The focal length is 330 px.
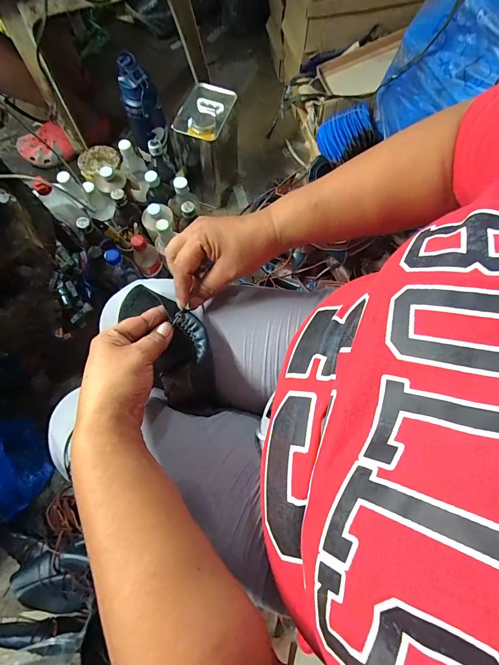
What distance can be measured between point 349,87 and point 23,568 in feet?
4.457

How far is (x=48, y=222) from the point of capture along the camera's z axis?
63.0 centimetres

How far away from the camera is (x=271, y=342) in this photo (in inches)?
14.15

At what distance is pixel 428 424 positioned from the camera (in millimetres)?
152

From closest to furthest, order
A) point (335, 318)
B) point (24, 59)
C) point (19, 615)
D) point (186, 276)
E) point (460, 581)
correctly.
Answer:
point (460, 581)
point (335, 318)
point (186, 276)
point (19, 615)
point (24, 59)

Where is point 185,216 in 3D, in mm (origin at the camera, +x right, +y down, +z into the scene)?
(-144, -262, 733)

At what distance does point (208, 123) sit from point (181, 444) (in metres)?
0.711

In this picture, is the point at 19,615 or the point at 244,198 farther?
the point at 244,198

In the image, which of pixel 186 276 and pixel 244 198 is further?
pixel 244 198

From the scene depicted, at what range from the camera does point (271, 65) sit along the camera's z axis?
3.541 ft

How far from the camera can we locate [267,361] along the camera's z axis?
36.0cm

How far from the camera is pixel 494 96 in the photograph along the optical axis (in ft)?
0.823

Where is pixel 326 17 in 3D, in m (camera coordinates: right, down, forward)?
(0.181, -0.744, 0.770)

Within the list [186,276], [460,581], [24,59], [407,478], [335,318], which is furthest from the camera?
[24,59]

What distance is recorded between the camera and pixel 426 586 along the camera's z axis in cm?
11.8

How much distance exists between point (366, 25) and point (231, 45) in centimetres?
50.6

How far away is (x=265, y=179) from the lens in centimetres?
101.1

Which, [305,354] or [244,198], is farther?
[244,198]

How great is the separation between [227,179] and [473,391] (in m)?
0.941

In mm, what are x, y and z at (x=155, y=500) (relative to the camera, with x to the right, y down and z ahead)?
(-64, 115, 223)

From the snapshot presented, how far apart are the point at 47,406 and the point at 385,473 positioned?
33.21 inches

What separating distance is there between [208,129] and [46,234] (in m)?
0.415

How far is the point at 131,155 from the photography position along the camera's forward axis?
0.787m
